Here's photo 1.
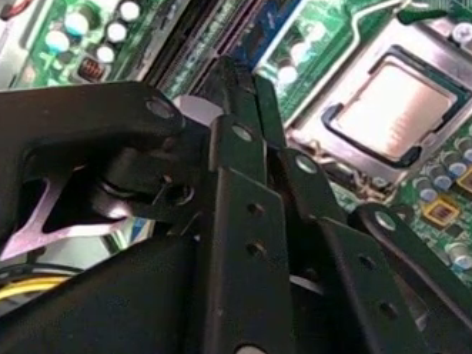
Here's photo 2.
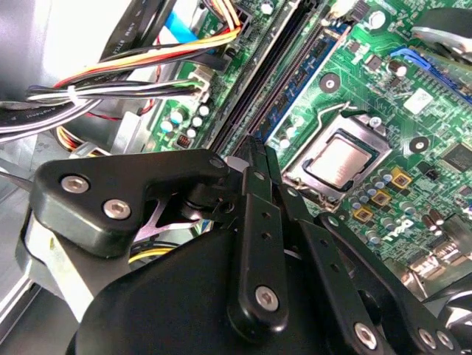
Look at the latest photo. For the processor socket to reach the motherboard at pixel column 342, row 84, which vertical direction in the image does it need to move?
up

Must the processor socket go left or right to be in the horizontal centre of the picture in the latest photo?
left

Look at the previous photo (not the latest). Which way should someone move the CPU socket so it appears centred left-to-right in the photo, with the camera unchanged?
left

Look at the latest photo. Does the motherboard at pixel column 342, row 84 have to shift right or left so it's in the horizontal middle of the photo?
left

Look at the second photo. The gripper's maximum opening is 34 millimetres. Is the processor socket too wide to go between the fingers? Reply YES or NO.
YES

